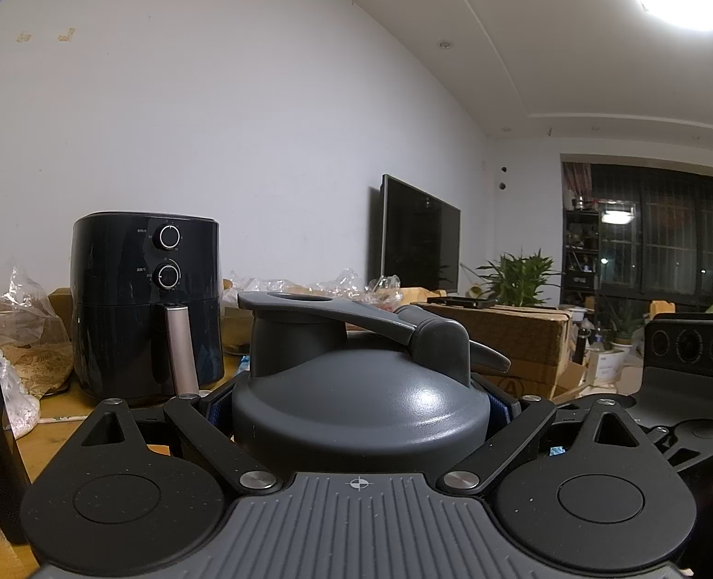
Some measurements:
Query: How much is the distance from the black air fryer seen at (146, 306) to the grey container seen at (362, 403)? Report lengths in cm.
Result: 44.2 centimeters
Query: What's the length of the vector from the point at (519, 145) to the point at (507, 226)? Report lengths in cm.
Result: 82.3 centimeters
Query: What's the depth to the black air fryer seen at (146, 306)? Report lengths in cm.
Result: 41.5 centimeters
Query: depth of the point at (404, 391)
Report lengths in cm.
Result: 8.7 centimeters
